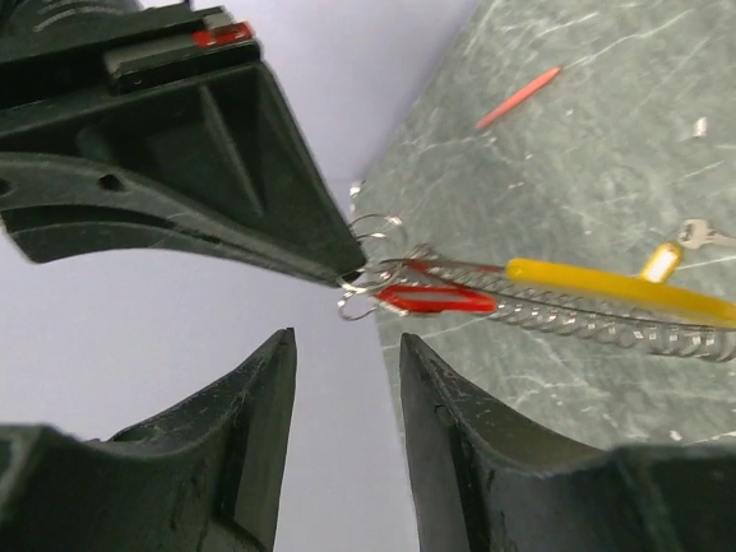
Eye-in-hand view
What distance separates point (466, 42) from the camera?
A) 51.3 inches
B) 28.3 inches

B) 28.3 inches

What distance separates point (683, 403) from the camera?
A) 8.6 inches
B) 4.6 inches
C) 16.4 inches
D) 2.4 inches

C) 16.4 inches

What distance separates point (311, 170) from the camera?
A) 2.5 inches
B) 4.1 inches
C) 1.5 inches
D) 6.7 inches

D) 6.7 inches

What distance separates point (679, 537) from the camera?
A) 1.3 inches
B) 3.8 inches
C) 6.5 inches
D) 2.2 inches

A) 1.3 inches

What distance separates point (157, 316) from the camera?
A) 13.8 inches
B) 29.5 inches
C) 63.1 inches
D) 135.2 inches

B) 29.5 inches

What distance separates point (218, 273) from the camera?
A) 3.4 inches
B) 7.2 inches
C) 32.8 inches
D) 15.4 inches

C) 32.8 inches

